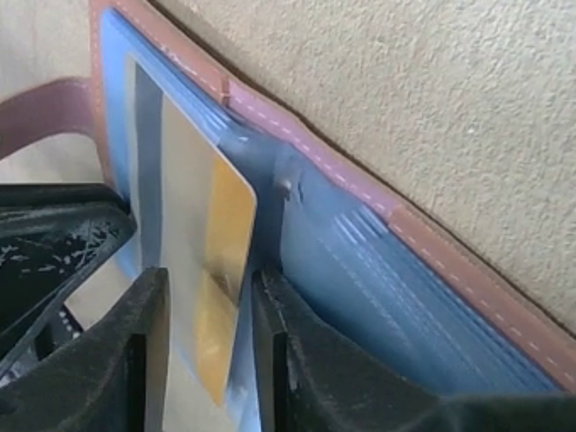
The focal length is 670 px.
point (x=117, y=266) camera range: 23.6 centimetres
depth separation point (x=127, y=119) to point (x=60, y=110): 2.8 centimetres
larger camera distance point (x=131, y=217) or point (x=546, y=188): Point (x=131, y=217)
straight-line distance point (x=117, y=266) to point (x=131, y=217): 5.6 centimetres
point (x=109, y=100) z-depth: 17.1 centimetres
